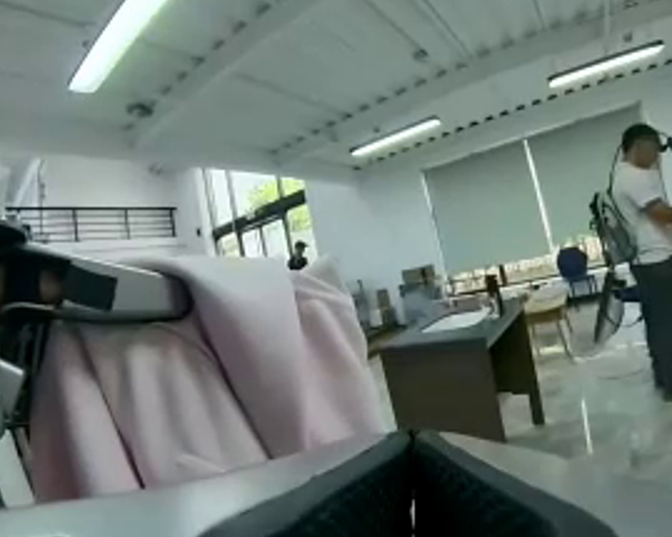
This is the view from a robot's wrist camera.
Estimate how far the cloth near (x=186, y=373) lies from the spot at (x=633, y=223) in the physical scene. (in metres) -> 2.17
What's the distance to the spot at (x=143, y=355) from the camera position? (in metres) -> 0.22
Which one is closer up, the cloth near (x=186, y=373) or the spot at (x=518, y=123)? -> cloth near (x=186, y=373)
